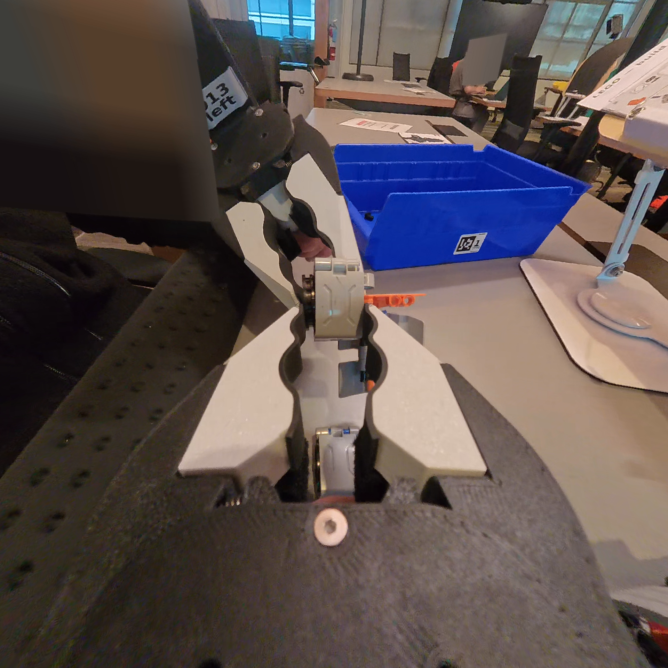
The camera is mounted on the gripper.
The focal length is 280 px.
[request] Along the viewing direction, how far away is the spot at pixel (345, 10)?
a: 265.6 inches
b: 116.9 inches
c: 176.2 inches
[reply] c
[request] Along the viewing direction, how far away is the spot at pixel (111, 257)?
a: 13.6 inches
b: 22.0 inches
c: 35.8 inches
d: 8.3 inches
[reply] b
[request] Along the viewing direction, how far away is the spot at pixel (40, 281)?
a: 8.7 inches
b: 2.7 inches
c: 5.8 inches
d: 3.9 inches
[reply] a
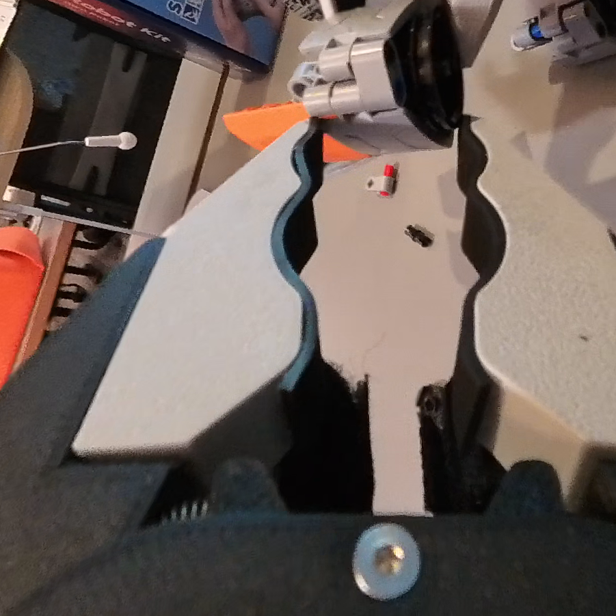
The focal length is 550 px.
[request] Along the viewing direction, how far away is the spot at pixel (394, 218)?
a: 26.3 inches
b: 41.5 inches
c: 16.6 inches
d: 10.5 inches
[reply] d
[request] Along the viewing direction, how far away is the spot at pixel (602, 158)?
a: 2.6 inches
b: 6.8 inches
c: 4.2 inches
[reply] b
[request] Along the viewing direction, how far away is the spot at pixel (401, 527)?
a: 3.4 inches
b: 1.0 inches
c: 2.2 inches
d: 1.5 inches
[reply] c
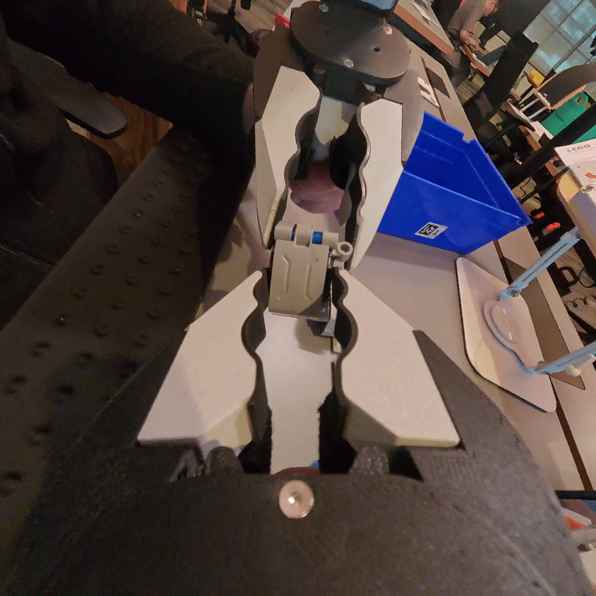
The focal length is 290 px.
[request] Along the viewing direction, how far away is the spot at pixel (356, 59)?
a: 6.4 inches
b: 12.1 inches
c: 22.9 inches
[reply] a
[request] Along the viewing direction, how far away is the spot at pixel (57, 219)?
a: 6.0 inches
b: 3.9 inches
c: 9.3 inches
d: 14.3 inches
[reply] c
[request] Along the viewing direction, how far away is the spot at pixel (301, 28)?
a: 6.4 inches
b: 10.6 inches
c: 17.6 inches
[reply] a
